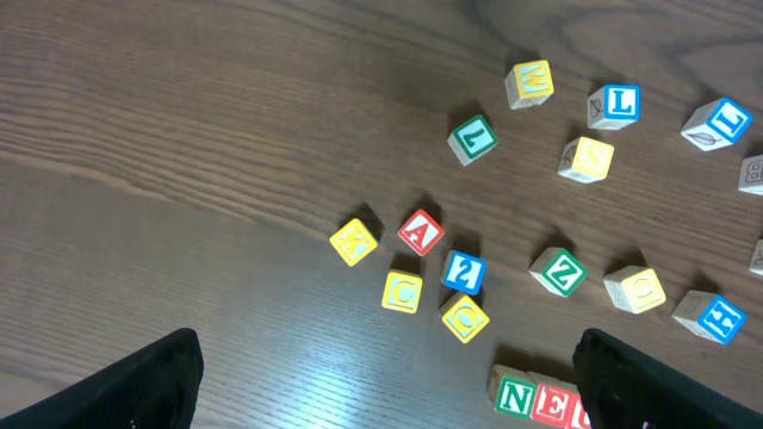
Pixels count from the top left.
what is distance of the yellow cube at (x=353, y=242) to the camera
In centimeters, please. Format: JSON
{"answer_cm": 32.7}

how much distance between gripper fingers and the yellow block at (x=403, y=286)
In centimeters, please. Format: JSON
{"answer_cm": 23.1}

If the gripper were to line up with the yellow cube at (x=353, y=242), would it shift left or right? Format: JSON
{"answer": "left"}

